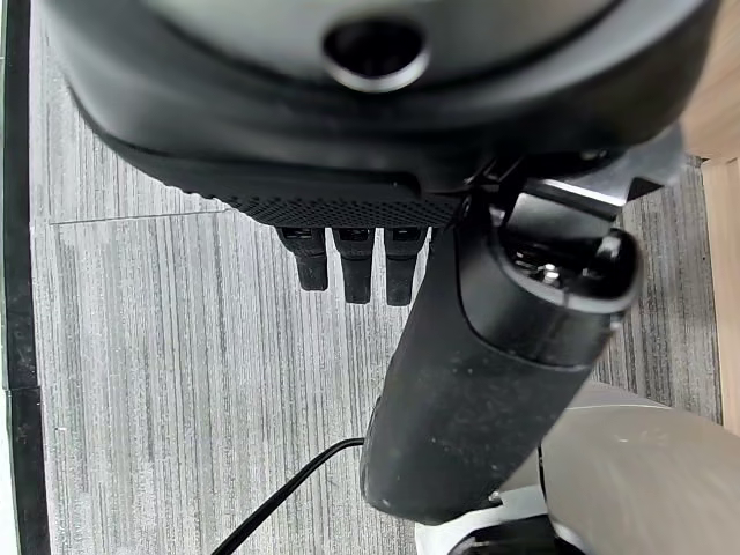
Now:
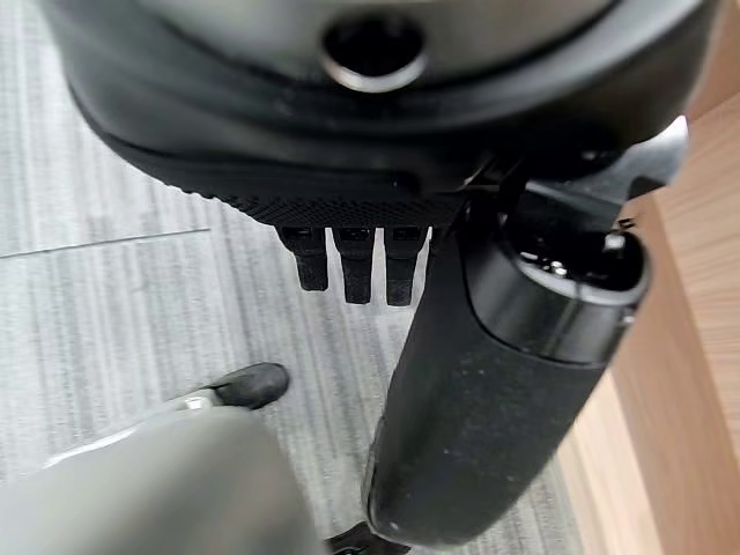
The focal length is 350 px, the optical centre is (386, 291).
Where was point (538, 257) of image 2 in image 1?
on the gripper
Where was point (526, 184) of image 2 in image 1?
on the gripper
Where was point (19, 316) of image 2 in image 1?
[238, 258]
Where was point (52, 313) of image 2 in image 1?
[263, 260]
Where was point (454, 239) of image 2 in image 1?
on the gripper
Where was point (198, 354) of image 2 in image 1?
[372, 314]
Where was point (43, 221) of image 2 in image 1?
hidden
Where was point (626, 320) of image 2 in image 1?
on the gripper
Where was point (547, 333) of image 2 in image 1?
on the gripper
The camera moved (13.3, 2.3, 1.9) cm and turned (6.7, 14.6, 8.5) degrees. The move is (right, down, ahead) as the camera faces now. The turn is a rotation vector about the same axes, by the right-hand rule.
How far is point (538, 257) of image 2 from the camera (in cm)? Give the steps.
In image 1: it moves with the camera, so can't triangulate
Depth by eye ≈ 5.7 cm
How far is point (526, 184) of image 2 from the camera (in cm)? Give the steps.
In image 1: it moves with the camera, so can't triangulate
Depth by eye ≈ 5.5 cm
